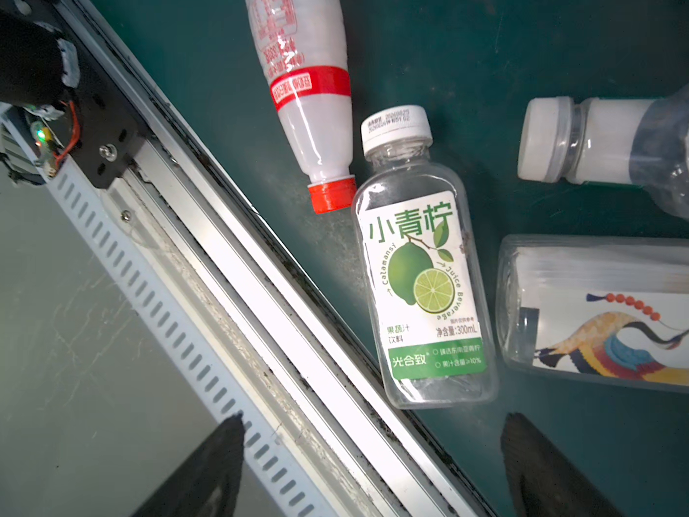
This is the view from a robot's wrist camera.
* **nearer to end effector the lime-label bottle at (424, 290) vs the bird-print bottle at (658, 320):** lime-label bottle
